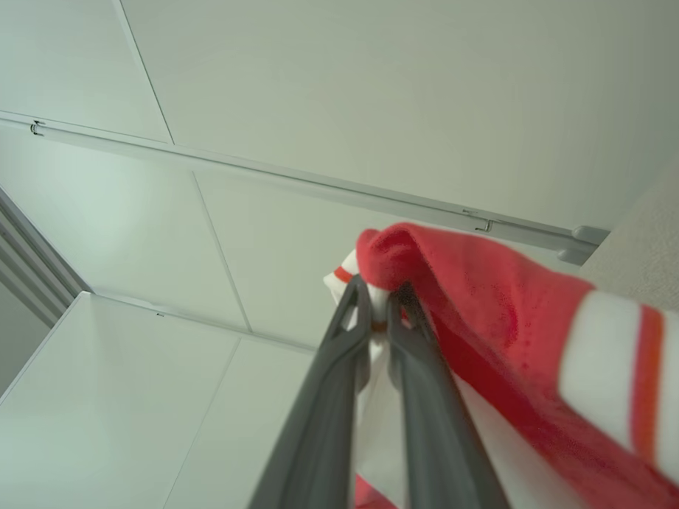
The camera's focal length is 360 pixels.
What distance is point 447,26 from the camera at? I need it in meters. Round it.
around 0.54 meters
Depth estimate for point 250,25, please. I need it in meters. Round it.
around 0.61 meters
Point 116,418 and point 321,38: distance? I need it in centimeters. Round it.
around 147 centimeters
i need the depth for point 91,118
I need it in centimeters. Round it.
around 87 centimeters
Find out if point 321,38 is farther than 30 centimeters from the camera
yes
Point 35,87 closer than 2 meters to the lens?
yes
